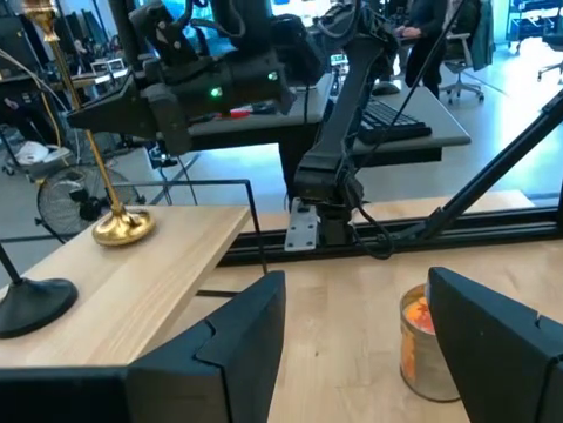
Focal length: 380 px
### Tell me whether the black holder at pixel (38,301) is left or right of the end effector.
Left, judging by the image.

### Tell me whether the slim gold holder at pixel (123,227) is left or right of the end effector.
That's left.

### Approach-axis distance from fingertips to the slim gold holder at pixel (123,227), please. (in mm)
Approx. 298 millimetres.

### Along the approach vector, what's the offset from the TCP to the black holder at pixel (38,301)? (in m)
Roughly 0.175 metres.

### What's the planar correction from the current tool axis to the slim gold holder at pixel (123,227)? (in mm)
The gripper should go 231 millimetres left and 102 millimetres down.

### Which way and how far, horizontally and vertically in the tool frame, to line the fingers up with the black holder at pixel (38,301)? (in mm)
The alignment correction needed for the black holder at pixel (38,301) in the gripper's frame is 247 millimetres left and 120 millimetres down.

